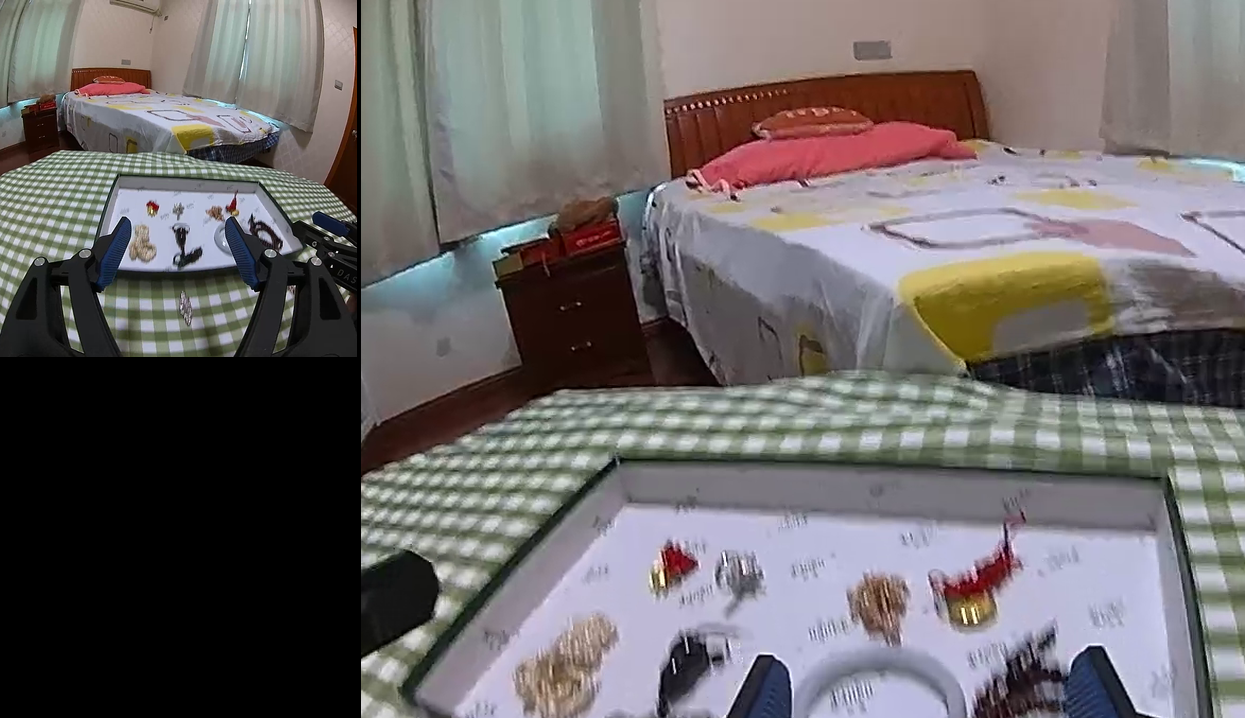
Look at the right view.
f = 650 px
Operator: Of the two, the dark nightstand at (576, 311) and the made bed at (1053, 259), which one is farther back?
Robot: the dark nightstand
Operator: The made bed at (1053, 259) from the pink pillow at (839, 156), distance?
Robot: 5.4 ft
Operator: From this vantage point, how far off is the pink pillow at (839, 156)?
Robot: 7.0 ft
